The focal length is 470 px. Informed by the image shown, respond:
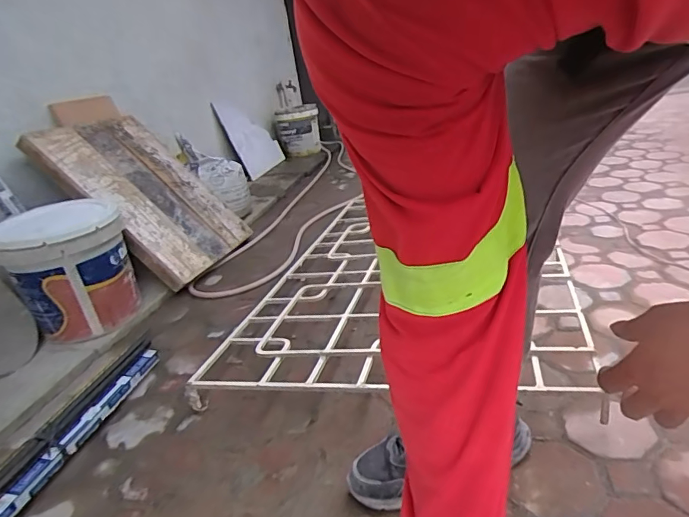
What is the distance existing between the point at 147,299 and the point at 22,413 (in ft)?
1.615

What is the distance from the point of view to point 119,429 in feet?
3.253

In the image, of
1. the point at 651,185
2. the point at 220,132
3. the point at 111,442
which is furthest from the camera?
the point at 220,132

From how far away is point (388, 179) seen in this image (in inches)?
10.96

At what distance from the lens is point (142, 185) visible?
5.610 ft

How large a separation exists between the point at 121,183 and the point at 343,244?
760 millimetres

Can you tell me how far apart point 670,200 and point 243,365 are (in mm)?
1645

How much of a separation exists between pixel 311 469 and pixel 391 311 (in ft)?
1.899

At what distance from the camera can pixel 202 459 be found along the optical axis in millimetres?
902

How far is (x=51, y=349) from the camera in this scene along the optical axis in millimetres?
1275

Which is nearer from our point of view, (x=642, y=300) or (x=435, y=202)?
(x=435, y=202)

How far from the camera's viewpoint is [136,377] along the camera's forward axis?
1.110m

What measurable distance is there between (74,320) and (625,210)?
1799 mm

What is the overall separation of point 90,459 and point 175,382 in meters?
0.226

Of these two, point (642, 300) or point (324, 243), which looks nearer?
point (642, 300)

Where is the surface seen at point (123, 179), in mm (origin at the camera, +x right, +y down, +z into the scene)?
(-738, -264, 1647)

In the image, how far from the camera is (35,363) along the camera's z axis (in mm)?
1239

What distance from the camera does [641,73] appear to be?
43.3 cm

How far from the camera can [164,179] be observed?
1836mm

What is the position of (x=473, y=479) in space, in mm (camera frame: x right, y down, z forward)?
(92, 156, 328)

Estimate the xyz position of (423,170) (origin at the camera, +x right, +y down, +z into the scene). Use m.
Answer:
(0.045, -0.050, 0.266)

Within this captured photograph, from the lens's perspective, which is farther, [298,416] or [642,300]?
[642,300]

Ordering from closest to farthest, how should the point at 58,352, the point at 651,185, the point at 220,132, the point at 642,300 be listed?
the point at 642,300
the point at 58,352
the point at 651,185
the point at 220,132
